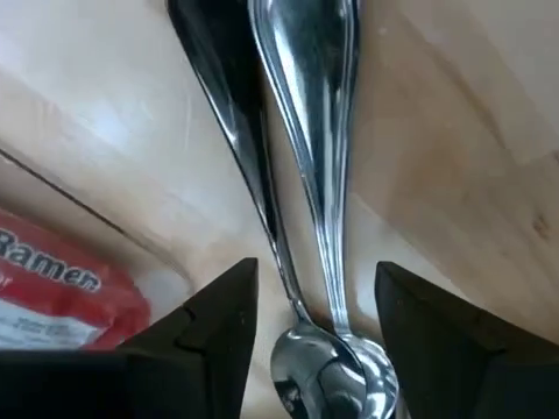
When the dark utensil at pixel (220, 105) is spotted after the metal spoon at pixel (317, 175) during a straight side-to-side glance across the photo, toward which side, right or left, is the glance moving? left
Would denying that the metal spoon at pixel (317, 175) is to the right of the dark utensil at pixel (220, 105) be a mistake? yes
